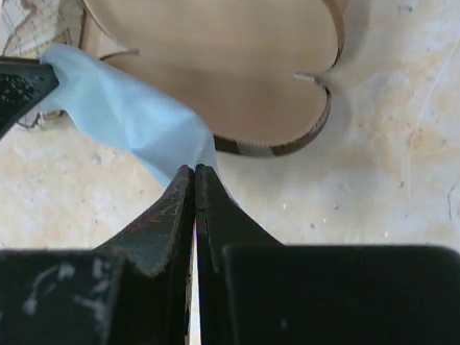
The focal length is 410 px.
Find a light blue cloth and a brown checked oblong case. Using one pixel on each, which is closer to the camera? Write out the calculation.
Light blue cloth: at (132, 119), depth: about 17.3 cm
Brown checked oblong case: at (237, 41), depth: about 23.6 cm
Compare the depths: 17.3 < 23.6
Answer: light blue cloth
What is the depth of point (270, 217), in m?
0.230
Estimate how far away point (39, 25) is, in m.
0.282
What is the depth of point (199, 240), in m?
0.086
